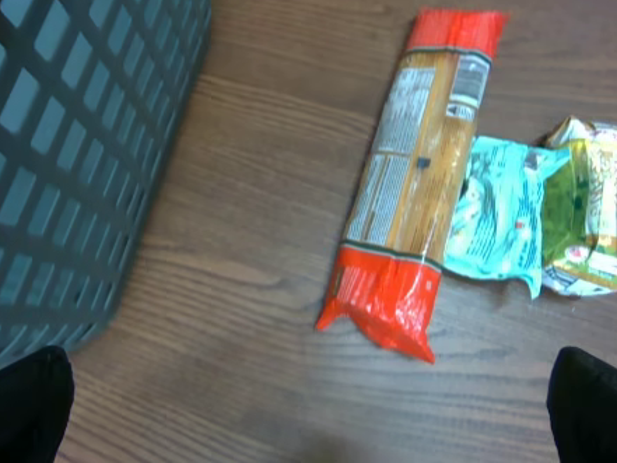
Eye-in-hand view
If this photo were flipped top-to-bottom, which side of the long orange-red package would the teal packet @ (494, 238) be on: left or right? right
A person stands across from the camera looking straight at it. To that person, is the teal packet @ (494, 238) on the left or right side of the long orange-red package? left
